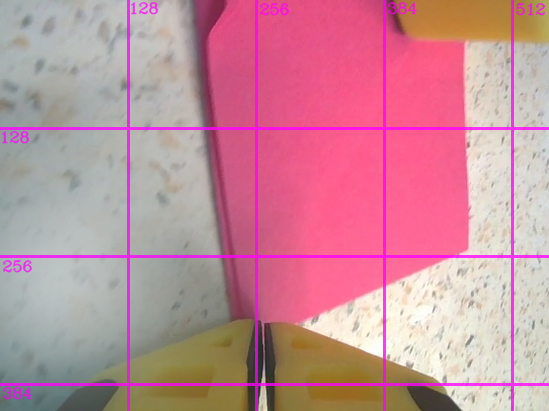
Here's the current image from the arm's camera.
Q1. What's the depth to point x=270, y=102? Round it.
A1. 9 centimetres

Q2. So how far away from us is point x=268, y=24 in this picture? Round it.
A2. 9 centimetres

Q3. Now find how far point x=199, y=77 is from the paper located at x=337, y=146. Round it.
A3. 4 centimetres

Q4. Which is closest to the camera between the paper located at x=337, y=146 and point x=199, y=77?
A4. point x=199, y=77

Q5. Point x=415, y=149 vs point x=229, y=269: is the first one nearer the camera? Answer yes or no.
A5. no

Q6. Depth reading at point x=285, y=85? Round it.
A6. 9 centimetres

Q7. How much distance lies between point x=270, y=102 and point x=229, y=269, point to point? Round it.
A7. 4 centimetres

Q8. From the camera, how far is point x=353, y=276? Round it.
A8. 11 centimetres

